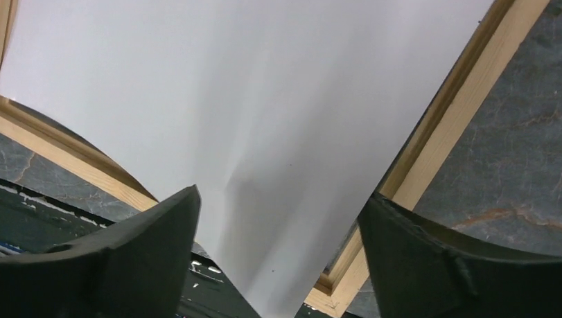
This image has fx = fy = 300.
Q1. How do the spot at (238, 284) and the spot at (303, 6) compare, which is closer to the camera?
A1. spot at (303, 6)

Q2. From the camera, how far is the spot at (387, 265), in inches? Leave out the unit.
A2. 4.3

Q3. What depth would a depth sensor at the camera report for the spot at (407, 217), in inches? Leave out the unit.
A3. 3.9

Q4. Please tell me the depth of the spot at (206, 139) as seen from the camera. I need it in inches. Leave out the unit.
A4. 8.5

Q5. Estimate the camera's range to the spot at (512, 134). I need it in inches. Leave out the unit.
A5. 7.2

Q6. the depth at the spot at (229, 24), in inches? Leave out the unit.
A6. 7.8

